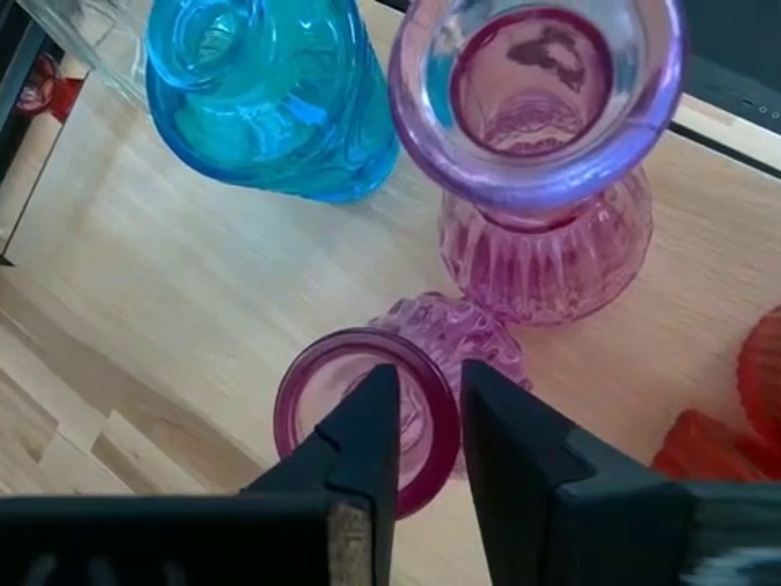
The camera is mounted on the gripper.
For the fingers to point straight at the tall pink vase at pixel (541, 244), how much horizontal and vertical travel is needed, in inches?
=> right 1.2 in; up 0.8 in
